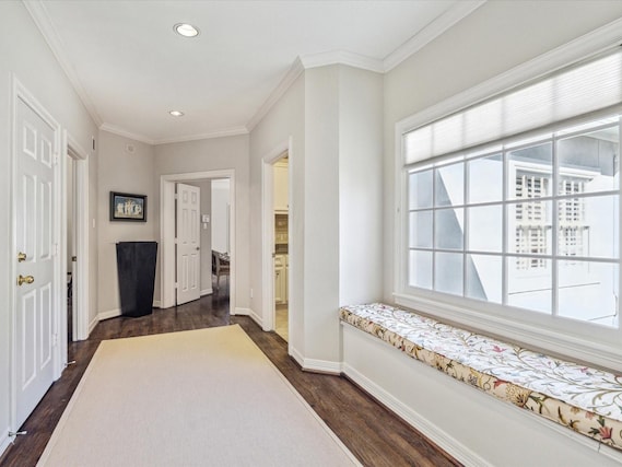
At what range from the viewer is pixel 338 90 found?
274 cm

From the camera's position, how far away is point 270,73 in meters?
3.09

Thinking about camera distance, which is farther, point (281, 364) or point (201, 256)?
point (201, 256)

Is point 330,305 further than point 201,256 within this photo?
No

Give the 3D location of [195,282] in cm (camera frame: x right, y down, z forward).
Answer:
(-190, 81, 569)

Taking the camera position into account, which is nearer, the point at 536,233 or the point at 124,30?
the point at 536,233

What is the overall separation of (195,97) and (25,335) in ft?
8.45

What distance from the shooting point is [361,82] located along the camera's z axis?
9.21 ft

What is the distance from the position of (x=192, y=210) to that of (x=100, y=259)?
1.59 m

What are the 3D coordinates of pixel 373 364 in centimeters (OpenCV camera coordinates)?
(43, 91, 238)

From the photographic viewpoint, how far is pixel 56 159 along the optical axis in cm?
265

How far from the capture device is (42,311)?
2.39m

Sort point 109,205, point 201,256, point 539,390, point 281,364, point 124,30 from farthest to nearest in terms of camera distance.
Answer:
point 201,256, point 109,205, point 281,364, point 124,30, point 539,390

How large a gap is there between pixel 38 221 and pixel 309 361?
219 cm

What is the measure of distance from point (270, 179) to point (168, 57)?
5.23 ft

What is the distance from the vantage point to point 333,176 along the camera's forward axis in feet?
9.00

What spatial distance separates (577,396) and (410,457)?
852 millimetres

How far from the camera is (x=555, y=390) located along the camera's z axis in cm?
131

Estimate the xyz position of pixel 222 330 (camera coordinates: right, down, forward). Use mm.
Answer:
(-1017, 1117, 3978)

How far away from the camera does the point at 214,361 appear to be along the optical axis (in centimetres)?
304

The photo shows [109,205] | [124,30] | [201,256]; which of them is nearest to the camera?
[124,30]

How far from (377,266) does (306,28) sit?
73.2 inches

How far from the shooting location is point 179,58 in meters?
2.81
